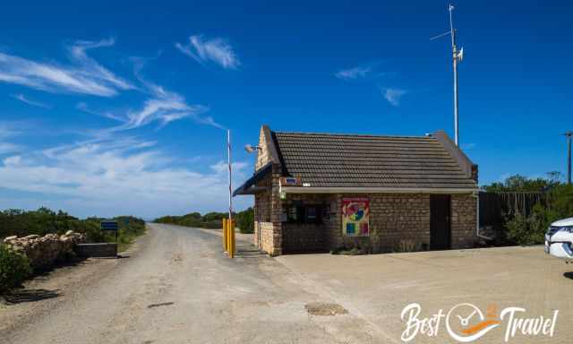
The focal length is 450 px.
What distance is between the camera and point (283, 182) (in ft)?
53.0

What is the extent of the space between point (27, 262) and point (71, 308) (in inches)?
107

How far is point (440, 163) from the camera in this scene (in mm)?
19219

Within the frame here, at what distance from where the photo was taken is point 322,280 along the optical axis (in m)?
10.8

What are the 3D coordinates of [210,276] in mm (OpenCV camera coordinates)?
(-2001, 2759, 11938)

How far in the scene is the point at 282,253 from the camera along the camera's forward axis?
16781mm

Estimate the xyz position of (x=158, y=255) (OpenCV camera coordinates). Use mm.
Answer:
(-5107, 3328, 17938)

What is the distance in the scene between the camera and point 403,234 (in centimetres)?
1730

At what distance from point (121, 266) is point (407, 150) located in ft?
41.3

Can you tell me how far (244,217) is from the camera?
36.7 metres

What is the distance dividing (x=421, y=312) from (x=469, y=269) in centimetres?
530

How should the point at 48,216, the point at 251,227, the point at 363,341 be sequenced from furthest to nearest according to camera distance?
the point at 251,227
the point at 48,216
the point at 363,341

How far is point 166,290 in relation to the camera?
9836 mm

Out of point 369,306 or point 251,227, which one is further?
point 251,227

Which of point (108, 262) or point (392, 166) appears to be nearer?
point (108, 262)

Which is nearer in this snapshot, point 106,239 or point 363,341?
point 363,341

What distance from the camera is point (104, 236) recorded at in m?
25.0

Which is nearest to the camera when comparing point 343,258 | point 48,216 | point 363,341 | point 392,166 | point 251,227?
point 363,341

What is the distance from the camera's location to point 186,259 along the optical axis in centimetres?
1625

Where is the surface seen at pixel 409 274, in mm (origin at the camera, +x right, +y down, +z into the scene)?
(3078, 2563, 11281)

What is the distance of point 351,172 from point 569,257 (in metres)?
9.11

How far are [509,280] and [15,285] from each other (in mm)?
10626

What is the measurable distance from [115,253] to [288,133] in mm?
8470
